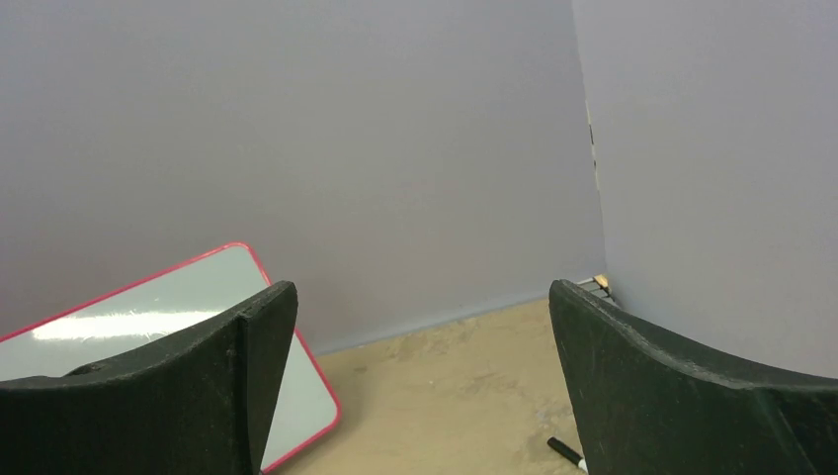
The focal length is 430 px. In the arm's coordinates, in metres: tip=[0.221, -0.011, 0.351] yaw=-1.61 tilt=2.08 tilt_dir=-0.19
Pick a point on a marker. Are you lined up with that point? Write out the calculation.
Marker: pixel (553, 442)
Spot straight below the gripper: below the picture
Error right in the picture ≈ 0.059 m
Error up in the picture ≈ 0.230 m
Picture right, in the arm's axes = (cos(yaw), sin(yaw)) = (cos(-1.61), sin(-1.61)) = (-0.039, -0.999)
Picture up, in the arm's axes = (-sin(yaw), cos(yaw)) = (0.999, -0.039)
Move = error right · picture right + error up · picture up = 0.059 · (-0.039, -0.999) + 0.230 · (0.999, -0.039) = (0.227, -0.068) m
Goal = tip + move = (0.221, -0.011) + (0.227, -0.068) = (0.448, -0.079) m
Length of the move = √(0.227² + (-0.068)²) = 0.237 m
Lined up (within 0.02 m)? 0.237 ≥ 0.02, so no
